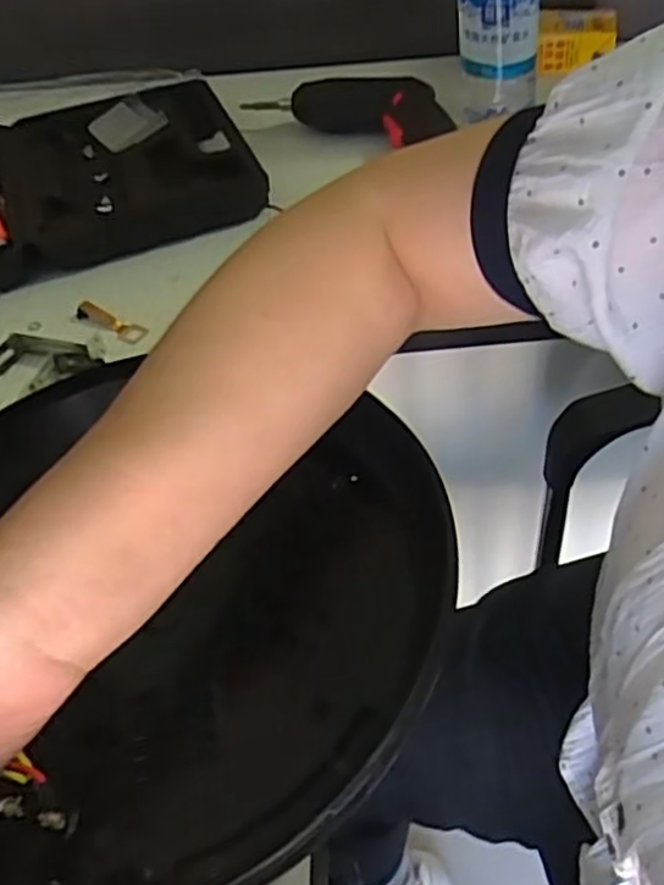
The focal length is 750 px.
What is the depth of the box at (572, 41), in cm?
69.3
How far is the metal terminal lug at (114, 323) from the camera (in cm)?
48.3
